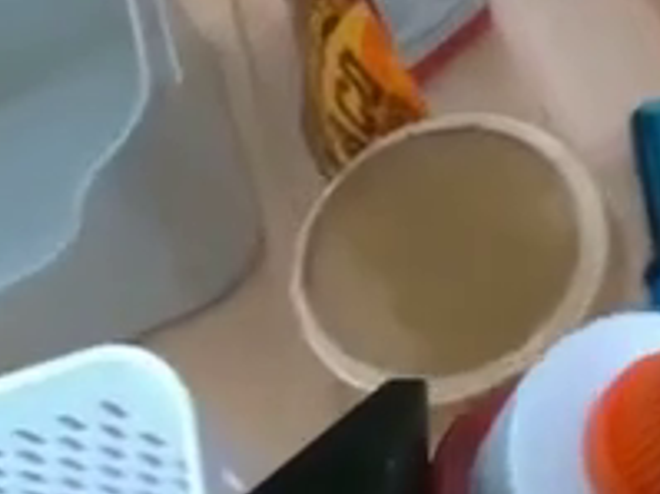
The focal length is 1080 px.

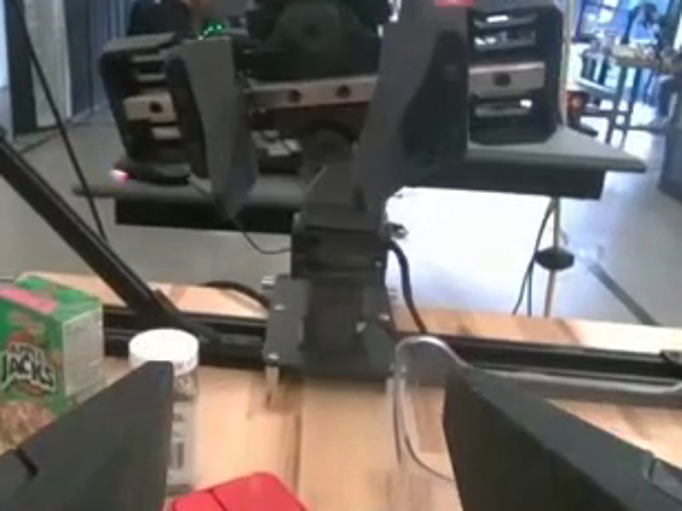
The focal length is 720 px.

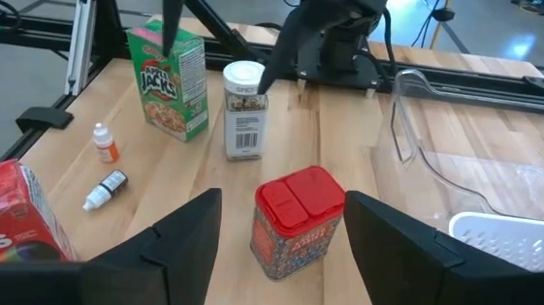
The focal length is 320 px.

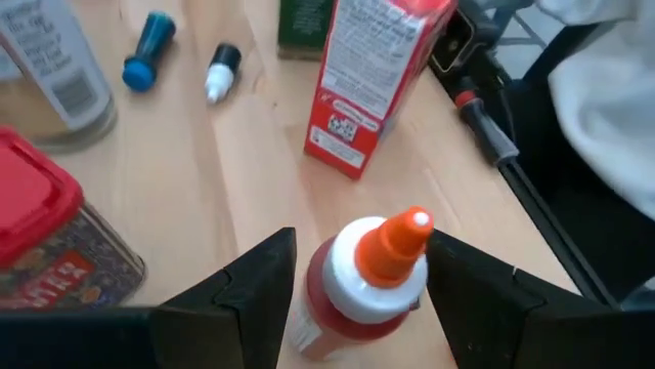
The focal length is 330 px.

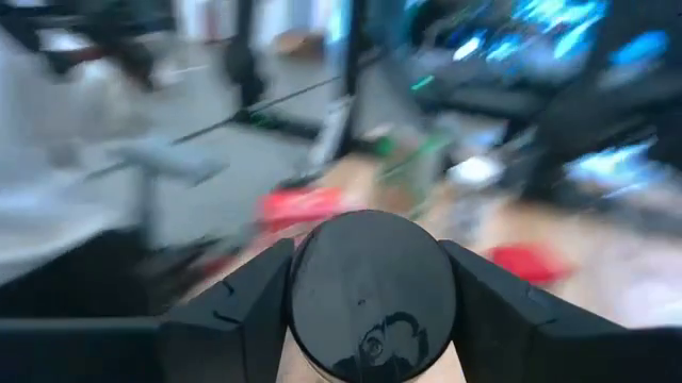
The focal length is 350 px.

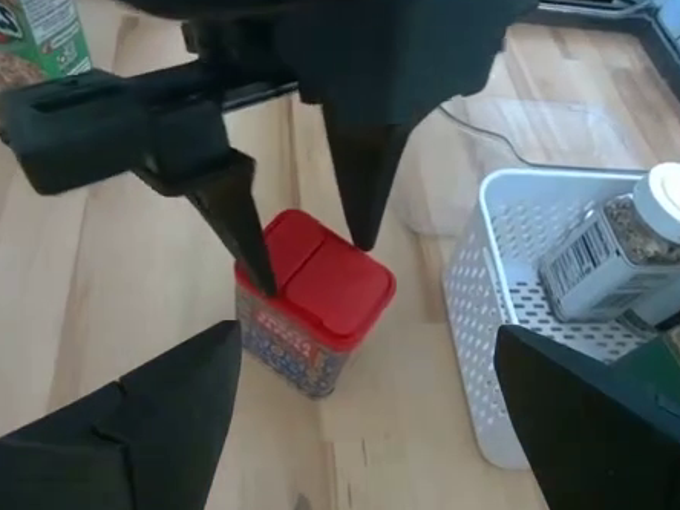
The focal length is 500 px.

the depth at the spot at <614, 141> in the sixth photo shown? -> 17.3 inches.
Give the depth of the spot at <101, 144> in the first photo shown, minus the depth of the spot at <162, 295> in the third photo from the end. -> 9.4 inches.
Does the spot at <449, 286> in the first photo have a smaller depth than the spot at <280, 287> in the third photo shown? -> Yes.
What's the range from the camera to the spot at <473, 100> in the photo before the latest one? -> 35.2 inches.
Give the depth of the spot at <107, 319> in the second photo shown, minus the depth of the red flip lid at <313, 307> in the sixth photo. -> 18.3 inches.
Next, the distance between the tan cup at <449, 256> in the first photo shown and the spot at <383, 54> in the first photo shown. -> 3.4 inches.
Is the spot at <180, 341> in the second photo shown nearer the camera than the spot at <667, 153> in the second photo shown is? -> Yes.
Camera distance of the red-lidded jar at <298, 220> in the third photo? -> 8.8 inches.
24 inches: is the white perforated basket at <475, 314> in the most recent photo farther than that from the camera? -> No.
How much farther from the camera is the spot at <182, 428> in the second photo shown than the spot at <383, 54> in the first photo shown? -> 7.5 inches.
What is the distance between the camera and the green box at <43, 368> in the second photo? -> 18.4 inches.
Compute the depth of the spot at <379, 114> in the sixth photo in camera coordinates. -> 4.9 inches.
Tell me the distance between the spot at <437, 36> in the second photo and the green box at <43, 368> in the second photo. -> 13.7 inches.
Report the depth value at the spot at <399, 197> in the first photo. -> 8.1 inches.
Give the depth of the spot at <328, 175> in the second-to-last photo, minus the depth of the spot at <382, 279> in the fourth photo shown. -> 20.7 inches.
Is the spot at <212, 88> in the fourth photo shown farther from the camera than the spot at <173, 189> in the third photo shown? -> No.
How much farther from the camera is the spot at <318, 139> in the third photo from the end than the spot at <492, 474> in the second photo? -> 4.5 inches.
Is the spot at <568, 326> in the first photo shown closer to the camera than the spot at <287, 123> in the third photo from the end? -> Yes.
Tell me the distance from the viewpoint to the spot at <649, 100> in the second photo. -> 204.8 inches.
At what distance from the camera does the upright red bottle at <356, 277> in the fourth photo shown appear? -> 3.4 inches.
